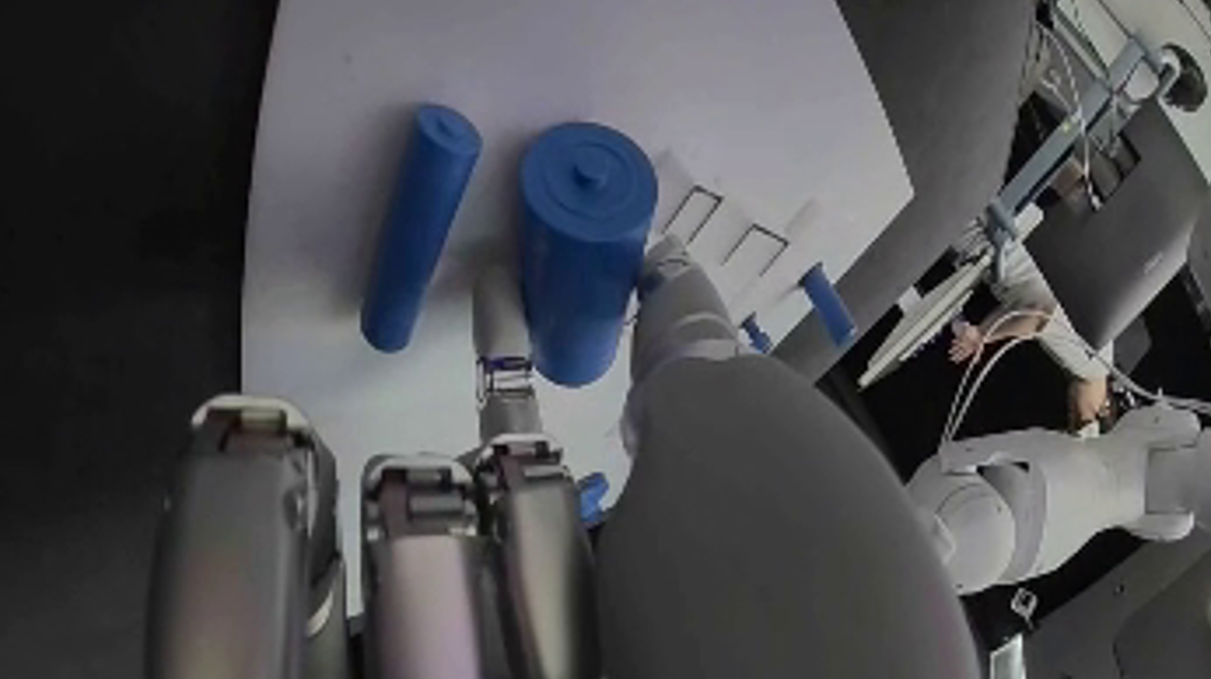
Q1. wondering how long the thinner pin near (x=418, y=222) is
Use inches. A rough figure will do. Say it as you would aloud.
A1. two inches

